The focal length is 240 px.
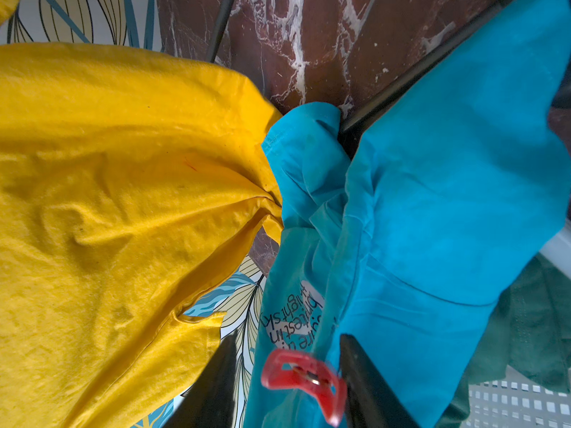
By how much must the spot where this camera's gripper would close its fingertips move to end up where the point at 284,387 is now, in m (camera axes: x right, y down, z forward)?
(-0.002, 0.015, 0.001)

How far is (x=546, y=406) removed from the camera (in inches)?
9.31

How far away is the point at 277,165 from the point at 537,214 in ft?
0.83

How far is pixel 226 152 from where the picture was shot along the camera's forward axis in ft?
1.27

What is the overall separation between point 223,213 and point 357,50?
0.28 meters

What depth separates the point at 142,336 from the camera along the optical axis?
33.5 centimetres

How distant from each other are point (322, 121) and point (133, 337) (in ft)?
1.16

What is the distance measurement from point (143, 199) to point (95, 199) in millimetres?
45

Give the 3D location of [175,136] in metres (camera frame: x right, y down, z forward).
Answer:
(-0.148, -0.098, 0.324)

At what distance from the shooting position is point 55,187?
0.764 feet

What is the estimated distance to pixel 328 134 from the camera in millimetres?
246

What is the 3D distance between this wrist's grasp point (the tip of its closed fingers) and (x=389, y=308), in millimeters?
85

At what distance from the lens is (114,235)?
0.28 metres

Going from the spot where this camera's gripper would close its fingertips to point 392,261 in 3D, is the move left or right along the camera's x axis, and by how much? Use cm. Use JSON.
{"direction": "right", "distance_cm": 6.4}

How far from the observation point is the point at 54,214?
233 mm

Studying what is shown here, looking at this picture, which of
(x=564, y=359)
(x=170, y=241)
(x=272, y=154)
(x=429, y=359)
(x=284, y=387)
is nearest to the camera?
(x=284, y=387)

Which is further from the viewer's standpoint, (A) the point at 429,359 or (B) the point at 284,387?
(A) the point at 429,359

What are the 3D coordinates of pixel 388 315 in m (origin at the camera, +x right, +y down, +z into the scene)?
(0.065, 0.059, 0.152)

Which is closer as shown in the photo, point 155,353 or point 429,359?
point 429,359

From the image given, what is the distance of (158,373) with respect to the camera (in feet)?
1.12

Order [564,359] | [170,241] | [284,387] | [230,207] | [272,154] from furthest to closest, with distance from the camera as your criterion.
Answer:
[230,207] > [170,241] > [272,154] > [564,359] > [284,387]

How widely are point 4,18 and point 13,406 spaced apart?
1.074ft

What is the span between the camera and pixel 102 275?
27.5 centimetres

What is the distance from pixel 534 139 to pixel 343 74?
17.4 centimetres

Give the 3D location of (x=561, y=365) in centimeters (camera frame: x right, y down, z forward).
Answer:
(22.4, 11.5, 19.5)

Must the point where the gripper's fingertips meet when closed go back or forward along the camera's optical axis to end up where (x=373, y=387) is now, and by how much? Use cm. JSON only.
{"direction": "back", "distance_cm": 2.8}

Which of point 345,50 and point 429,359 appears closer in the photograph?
point 429,359
